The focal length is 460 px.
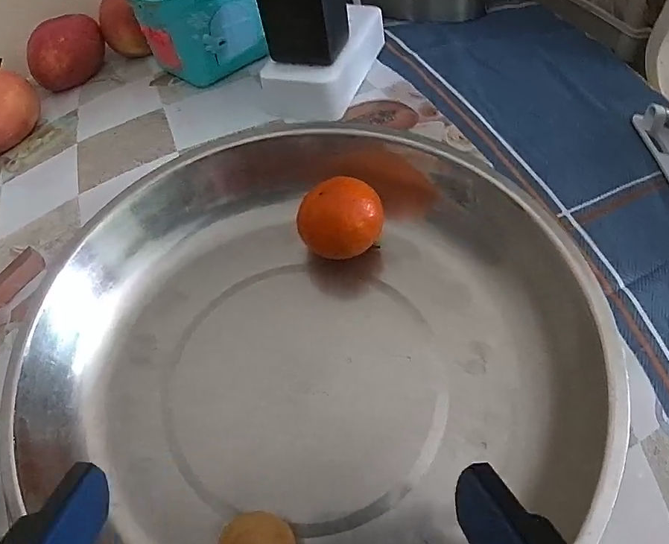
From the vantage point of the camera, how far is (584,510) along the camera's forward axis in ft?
0.360

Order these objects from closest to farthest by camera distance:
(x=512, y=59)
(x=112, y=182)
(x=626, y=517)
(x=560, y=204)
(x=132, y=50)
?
(x=626, y=517), (x=560, y=204), (x=112, y=182), (x=512, y=59), (x=132, y=50)

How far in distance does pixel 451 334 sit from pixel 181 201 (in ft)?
0.440

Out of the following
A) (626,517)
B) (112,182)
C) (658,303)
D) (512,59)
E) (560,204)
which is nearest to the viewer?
(626,517)

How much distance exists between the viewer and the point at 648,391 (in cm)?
15.7

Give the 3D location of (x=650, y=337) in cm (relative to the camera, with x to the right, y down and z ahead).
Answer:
(14.5, 2.3, 17.1)

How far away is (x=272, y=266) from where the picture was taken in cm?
20.4

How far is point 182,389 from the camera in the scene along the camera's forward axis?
0.174 meters

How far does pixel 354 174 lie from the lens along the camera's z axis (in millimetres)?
210

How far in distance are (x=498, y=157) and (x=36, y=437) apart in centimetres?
25.9

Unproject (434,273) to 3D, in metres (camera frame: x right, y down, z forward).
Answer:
(0.043, 0.000, 0.194)

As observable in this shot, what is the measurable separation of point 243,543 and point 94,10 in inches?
18.67

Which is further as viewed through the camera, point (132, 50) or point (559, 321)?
point (132, 50)

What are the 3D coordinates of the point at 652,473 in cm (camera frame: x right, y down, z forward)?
(13.2, 7.3, 13.8)

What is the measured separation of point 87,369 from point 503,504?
170 millimetres

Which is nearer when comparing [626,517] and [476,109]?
[626,517]

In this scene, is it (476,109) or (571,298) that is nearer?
(571,298)

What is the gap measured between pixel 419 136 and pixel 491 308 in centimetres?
8.1

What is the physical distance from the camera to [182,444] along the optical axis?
0.526ft

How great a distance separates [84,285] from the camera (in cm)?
18.1

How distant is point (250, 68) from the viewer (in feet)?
1.010

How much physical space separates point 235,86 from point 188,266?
15.6 cm

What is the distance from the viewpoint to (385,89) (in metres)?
0.278
